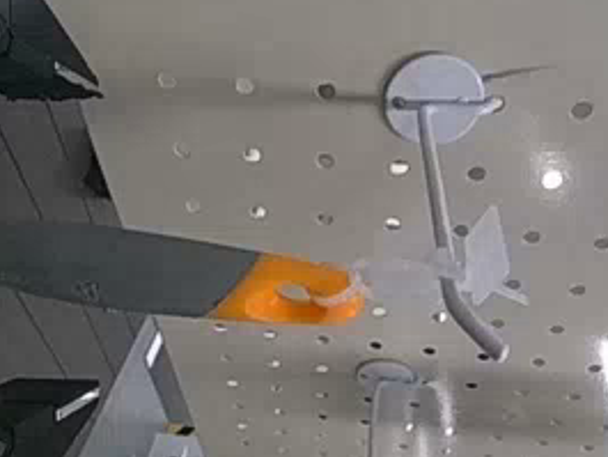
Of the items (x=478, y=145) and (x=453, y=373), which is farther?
(x=453, y=373)

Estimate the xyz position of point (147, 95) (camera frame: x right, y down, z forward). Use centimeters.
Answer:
(-5.8, -4.9, 18.9)

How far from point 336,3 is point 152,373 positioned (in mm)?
2855

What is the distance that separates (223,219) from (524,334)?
0.520 ft

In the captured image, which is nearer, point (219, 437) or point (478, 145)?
point (478, 145)

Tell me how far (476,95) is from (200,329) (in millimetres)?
194

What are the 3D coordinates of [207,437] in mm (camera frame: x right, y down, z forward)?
(-74, 160, 377)

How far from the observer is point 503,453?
329 mm

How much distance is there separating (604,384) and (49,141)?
0.609m

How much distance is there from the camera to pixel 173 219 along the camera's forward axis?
0.750 ft

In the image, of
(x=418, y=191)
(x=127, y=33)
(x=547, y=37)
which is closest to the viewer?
(x=547, y=37)

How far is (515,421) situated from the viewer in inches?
11.77

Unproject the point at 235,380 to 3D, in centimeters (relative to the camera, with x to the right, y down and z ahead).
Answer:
(-4.4, 9.7, 31.4)

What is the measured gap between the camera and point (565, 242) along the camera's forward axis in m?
0.203

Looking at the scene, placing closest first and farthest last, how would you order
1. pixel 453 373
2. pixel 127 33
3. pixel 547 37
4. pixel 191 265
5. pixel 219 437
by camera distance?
pixel 191 265 < pixel 547 37 < pixel 127 33 < pixel 453 373 < pixel 219 437

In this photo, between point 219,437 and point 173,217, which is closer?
point 173,217

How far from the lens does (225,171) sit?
206 mm

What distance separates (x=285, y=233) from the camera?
0.734 feet

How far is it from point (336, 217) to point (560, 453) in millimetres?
244

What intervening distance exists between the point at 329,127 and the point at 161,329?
6.62 inches

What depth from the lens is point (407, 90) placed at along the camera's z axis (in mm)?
169

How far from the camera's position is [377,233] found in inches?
8.48

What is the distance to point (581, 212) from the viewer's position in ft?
0.630
